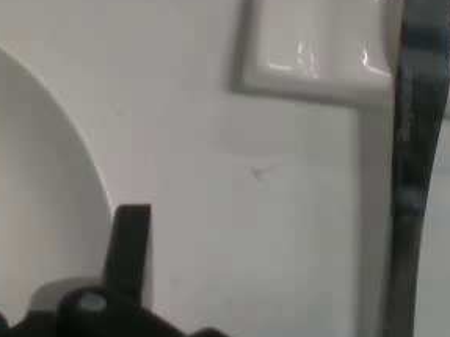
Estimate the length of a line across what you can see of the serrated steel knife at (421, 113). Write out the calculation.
Physical span ≈ 1.6 cm
Edge pixels: (394, 110), (444, 116)
Span in the image = √((444 - 394)² + (116 - 110)²) = 50 px
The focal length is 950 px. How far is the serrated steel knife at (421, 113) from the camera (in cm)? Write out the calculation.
Distance = focal length · physical span / span in the image = 950 · 1.6 / 50 = 30.4 cm
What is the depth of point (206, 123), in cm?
30.4
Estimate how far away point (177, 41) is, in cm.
30.9
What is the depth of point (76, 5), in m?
0.310
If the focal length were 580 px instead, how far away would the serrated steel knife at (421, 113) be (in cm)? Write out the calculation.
Distance = focal length · physical span / span in the image = 580 · 1.6 / 50 = 18.6 cm
